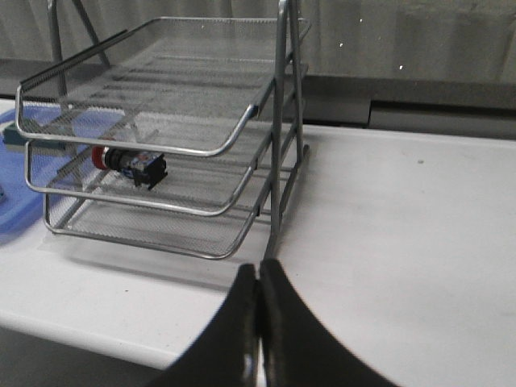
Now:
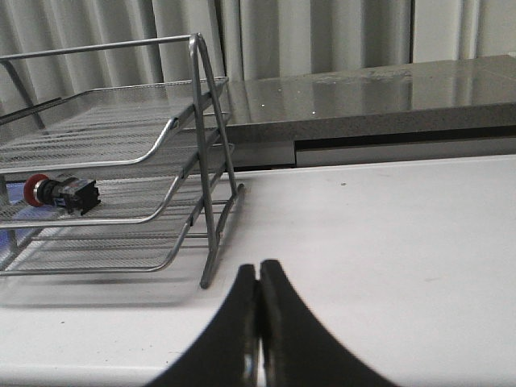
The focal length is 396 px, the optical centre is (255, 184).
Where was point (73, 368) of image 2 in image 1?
[137, 347]
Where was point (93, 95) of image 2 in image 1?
[160, 24]
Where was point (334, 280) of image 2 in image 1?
[400, 293]
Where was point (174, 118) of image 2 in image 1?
[254, 105]
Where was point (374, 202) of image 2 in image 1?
[454, 194]
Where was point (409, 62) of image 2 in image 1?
out of view
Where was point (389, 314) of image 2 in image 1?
[457, 351]
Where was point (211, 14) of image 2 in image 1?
out of view
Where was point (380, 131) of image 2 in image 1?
[477, 104]
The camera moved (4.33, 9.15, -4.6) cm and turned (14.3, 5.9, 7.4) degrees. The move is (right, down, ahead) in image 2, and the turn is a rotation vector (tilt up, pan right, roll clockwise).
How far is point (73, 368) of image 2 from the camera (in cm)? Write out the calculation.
In image 1: (137, 347)
Lens distortion: small
Corrected for the turn = (137, 347) rotated by (-14.3, -5.9, -7.4) degrees = (102, 509)
Parallax in y = 509 − 368 = 141 px
Pixels from centre = 509 − 184 = 325 px
Depth = (focal length × move down − pixels from centre × move ahead) / parallax = (396 × 9.15 − 325 × (-4.6)) / 141 = (3623.4 − (-1495)) / 141 = 5118.4 / 141 = 36.3 cm
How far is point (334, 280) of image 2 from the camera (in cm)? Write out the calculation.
In image 1: (400, 293)
Lens distortion: small
Corrected for the turn = (400, 293) rotated by (-14.3, -5.9, -7.4) degrees = (387, 384)
Parallax in y = 384 − 280 = 104 px
Pixels from centre = 384 − 184 = 200 px
Depth = (focal length × move down − pixels from centre × move ahead) / parallax = (396 × 9.15 − 200 × (-4.6)) / 104 = (3623.4 − (-920)) / 104 = 4543.4 / 104 = 43.7 cm
